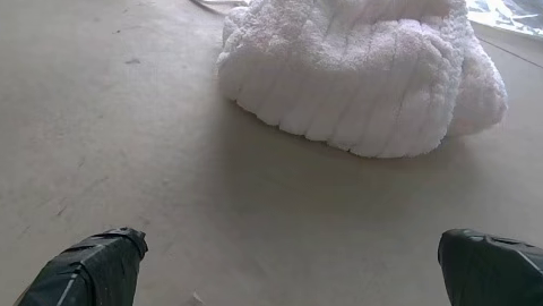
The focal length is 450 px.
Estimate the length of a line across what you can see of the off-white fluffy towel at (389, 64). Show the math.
Actual size ≈ 14.3 cm
Edges: (250, 4), (503, 114)
Size in the image = √((503 − 250)² + (114 − 4)²) = 276 px
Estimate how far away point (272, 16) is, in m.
0.208
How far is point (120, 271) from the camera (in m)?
0.089
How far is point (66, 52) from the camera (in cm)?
25.5
